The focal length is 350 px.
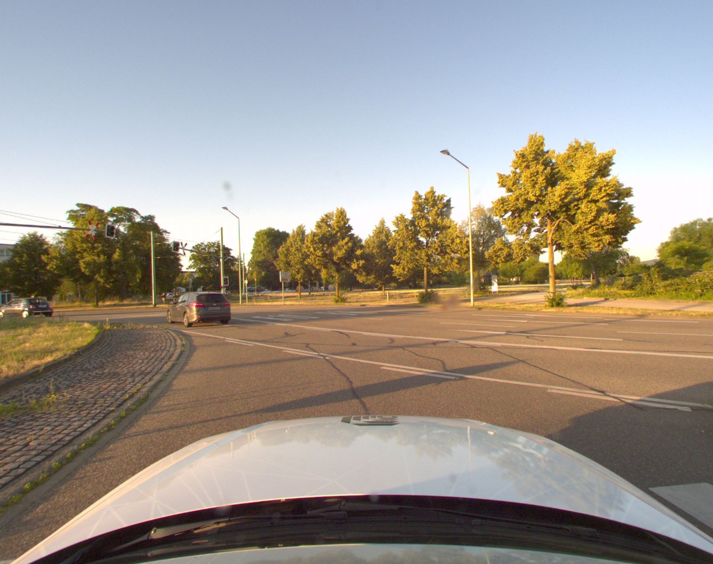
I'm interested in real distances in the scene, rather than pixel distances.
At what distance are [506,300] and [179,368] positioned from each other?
83.5 feet

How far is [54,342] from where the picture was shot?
9377 mm

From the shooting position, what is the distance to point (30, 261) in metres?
46.2

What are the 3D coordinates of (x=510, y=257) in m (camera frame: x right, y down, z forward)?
(10.25, -1.56, 22.69)

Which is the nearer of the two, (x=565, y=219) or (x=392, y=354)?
(x=392, y=354)

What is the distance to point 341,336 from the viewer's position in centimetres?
1079

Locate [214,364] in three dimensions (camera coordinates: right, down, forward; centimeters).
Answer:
(-281, 162, 699)

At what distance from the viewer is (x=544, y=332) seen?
1066 cm

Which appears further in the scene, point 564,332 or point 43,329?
point 43,329

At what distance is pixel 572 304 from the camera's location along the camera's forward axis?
2195 cm

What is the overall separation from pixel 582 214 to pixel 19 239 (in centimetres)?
6296

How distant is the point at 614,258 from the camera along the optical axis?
1644 inches

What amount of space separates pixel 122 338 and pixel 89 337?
0.87 meters

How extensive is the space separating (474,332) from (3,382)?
1072 cm

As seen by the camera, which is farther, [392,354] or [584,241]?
[584,241]

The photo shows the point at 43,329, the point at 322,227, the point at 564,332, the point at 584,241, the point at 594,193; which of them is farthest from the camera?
the point at 322,227

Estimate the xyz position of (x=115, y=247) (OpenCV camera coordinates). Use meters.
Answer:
(-27.41, -3.81, 40.39)

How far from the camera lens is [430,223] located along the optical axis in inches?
1056

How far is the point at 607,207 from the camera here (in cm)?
1951

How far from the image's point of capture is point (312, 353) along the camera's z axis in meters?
8.03

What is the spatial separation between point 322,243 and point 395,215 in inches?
366

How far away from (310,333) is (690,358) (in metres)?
9.52

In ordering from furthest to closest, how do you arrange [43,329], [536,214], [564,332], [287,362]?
1. [536,214]
2. [43,329]
3. [564,332]
4. [287,362]
